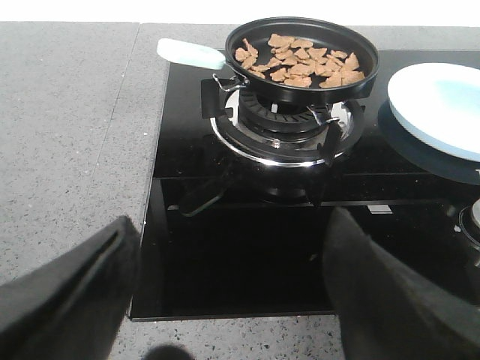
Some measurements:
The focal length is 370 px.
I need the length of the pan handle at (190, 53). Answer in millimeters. 62 mm, roughly.
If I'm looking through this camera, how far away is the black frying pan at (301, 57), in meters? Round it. It's about 0.41 m away.
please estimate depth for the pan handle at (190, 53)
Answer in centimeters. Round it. Looks like 33 cm.
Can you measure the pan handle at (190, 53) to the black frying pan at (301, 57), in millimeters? They're about 141 mm apart.
